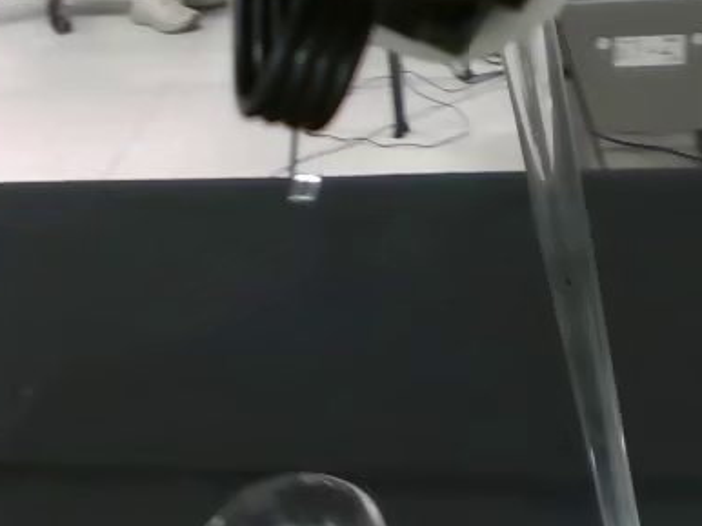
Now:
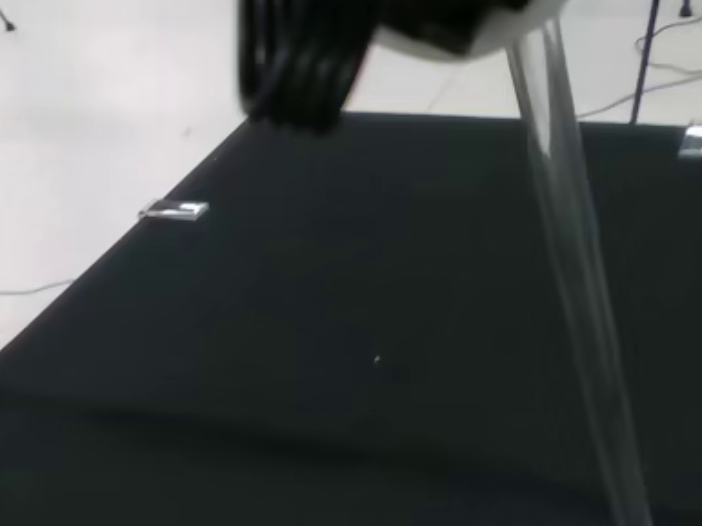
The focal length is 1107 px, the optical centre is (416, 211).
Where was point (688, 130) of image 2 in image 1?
[299, 180]
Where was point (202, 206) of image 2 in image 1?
out of view
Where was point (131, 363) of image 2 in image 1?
out of view
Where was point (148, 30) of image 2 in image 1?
out of view
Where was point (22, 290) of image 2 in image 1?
out of view
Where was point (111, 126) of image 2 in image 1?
out of view
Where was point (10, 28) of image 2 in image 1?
out of view
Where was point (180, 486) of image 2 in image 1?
out of view
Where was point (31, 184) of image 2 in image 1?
out of view
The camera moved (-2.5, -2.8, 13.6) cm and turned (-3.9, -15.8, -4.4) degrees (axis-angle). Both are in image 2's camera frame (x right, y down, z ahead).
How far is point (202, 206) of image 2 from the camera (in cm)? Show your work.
Match in image 1: out of view, so can't triangulate
Depth ~ 74.6 cm
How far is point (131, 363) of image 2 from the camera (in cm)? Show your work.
Match in image 1: out of view, so can't triangulate
Depth ~ 60.7 cm
